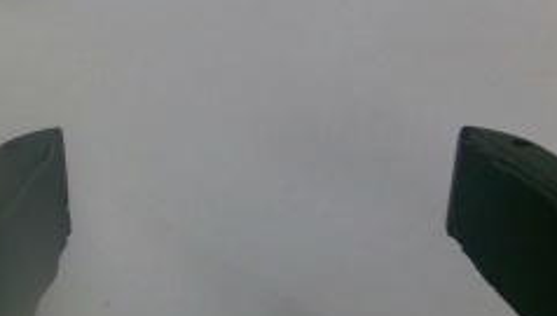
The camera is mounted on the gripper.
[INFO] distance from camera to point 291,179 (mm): 182
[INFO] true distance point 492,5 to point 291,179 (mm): 140
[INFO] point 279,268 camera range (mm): 161
